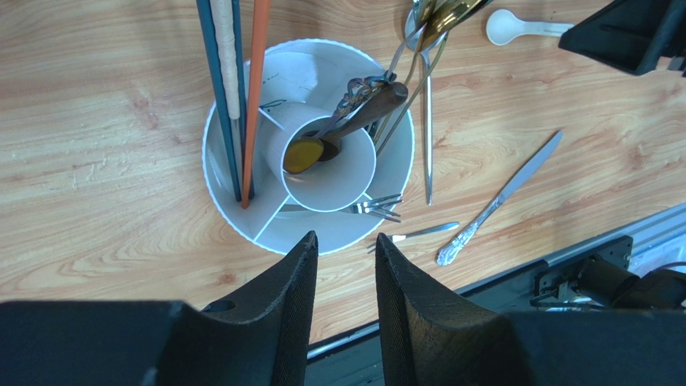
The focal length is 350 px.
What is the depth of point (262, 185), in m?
0.262
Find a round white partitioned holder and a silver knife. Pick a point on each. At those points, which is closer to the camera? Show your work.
Round white partitioned holder: pixel (311, 65), depth: about 28.1 cm
Silver knife: pixel (453, 247), depth: about 43.5 cm
Comparison: 28.1 < 43.5
Answer: round white partitioned holder
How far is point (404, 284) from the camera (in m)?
0.089
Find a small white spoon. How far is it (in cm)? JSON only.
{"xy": [506, 27], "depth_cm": 35.6}
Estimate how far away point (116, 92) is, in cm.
26.5
